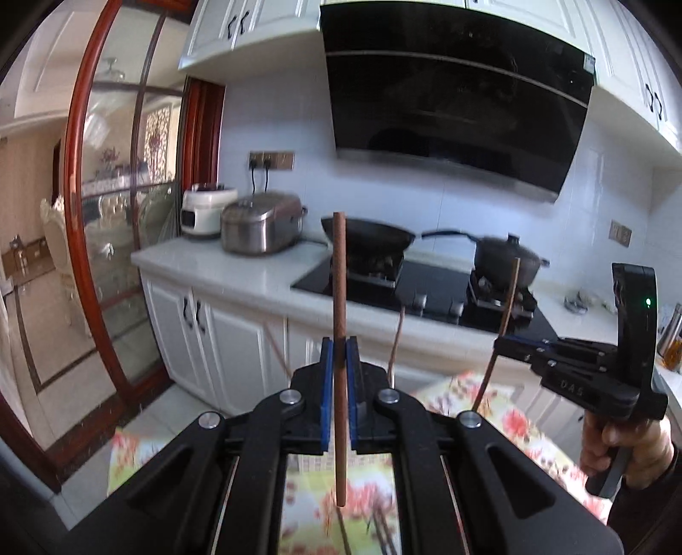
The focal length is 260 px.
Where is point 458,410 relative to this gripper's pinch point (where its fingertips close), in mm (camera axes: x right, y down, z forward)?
(243, 231, 324)

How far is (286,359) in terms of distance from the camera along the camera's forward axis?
741 millimetres

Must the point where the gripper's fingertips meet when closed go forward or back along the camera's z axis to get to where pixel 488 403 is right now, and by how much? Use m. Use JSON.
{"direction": "forward", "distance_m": 0.336}

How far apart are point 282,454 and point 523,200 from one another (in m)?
1.171

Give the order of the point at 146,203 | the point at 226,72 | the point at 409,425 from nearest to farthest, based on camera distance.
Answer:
the point at 409,425 < the point at 226,72 < the point at 146,203

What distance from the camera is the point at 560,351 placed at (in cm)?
17.2

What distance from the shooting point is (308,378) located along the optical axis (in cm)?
9.3

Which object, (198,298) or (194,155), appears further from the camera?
(194,155)

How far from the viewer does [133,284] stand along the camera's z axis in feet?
3.339

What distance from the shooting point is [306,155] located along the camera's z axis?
108.3cm

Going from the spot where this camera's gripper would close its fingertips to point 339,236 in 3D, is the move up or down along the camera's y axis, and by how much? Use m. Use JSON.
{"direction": "up", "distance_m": 0.056}

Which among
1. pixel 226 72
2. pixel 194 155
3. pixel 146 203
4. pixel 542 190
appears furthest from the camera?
pixel 194 155

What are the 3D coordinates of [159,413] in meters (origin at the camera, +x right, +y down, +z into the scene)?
(-0.939, 0.689, 0.995)

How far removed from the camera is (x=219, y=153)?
121.4cm

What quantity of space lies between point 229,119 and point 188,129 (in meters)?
0.229

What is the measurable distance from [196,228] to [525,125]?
1332 millimetres

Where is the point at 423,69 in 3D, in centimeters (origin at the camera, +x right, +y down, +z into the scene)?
(26.0, -65.9, 59.0)

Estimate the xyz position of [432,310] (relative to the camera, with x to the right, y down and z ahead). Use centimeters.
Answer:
(24.3, 7.7, 65.6)

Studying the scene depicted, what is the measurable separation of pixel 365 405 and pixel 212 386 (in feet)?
3.709

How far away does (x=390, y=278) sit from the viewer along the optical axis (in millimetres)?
773

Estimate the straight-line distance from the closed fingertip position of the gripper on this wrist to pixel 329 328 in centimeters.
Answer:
51.5

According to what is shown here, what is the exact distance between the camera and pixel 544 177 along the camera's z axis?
0.689 metres

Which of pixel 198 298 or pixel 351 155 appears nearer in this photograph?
pixel 198 298

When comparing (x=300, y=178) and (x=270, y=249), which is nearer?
(x=270, y=249)

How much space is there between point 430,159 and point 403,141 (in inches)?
4.57

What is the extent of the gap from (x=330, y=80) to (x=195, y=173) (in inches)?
36.04

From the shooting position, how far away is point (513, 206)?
0.878 metres
